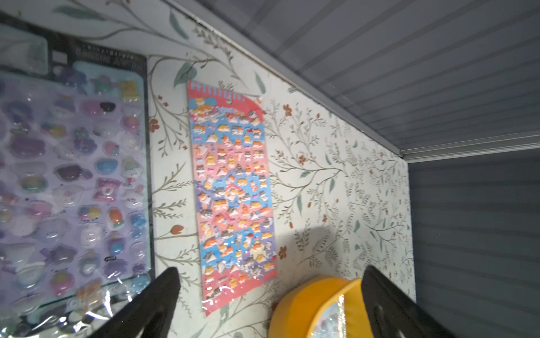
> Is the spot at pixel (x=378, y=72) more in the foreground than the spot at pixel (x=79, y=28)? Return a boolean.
false
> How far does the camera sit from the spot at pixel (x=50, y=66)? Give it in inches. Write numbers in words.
five inches
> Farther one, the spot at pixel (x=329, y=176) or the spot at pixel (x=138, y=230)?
the spot at pixel (x=329, y=176)
